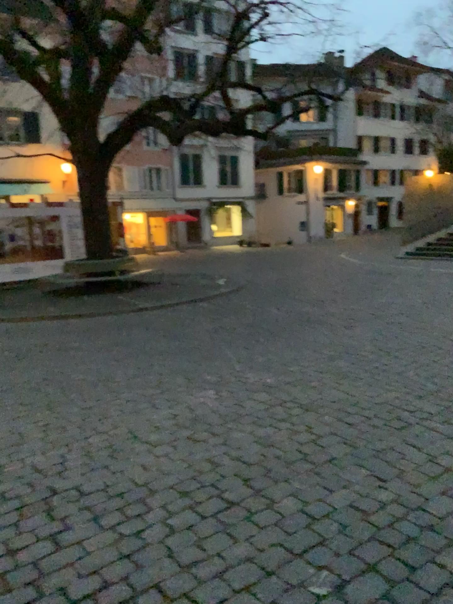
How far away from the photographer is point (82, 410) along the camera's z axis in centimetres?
399

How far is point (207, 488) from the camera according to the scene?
104 inches

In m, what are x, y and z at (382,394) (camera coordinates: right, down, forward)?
(1.23, 0.78, 3.97)

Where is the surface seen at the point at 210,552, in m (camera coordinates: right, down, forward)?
(-0.07, 1.09, 2.14)

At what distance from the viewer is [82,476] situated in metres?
2.88

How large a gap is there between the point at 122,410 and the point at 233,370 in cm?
133

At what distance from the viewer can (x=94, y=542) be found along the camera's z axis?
226 cm

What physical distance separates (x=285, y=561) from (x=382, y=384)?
7.91ft

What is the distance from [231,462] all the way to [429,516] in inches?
43.2

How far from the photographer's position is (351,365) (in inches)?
189

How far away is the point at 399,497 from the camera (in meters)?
2.47

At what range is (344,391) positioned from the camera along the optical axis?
408 cm

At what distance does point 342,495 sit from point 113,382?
9.07 feet

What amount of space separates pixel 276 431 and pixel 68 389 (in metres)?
2.15

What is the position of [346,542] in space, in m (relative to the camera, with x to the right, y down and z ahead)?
(0.52, 1.05, 2.15)

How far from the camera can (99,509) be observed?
252cm

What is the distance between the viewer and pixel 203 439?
3.30m
